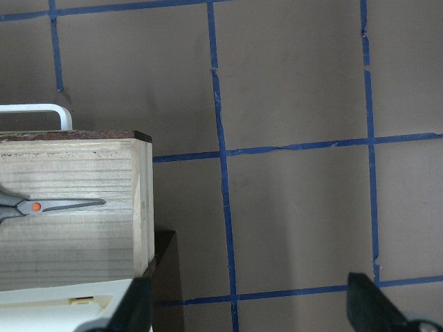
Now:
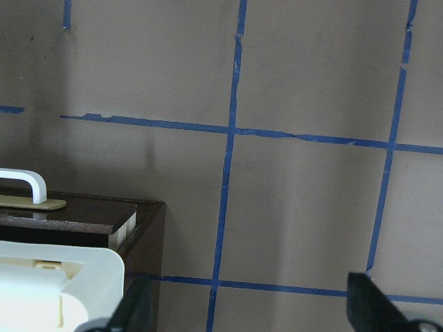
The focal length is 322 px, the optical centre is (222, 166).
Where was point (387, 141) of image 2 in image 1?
[366, 137]
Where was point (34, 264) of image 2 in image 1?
[69, 302]
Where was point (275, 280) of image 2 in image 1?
[290, 285]
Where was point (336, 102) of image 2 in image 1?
[312, 110]
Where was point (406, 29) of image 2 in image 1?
[362, 35]
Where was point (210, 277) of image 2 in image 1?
[229, 293]
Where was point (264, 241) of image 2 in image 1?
[273, 250]
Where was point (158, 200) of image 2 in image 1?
[167, 230]
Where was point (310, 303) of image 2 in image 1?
[327, 302]
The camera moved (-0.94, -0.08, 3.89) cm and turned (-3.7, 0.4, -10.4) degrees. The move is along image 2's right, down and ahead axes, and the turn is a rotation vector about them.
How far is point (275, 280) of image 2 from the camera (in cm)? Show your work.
In image 1: (290, 285)
Lens distortion: small
Without the rotation = (290, 285) rotated by (3.7, -0.4, 10.4) degrees = (266, 272)
Parallax in x = 266 − 275 = -9 px, too small to triangulate
Depth ≈ 50.5 cm
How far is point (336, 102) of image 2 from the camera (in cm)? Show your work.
In image 1: (312, 110)
Lens distortion: small
Without the rotation = (312, 110) rotated by (3.7, -0.4, 10.4) degrees = (321, 106)
Parallax in x = 321 − 336 = -15 px
Pixels from centre = 321 − 222 = 99 px
Depth = (focal length × move right − pixels from centre × move ahead) ÷ parallax = (322 × (-0.94) − 99 × 3.89) ÷ (-15) = (-302.68 − 385.11) ÷ (-15) = -687.79 ÷ (-15) = 45.9 cm
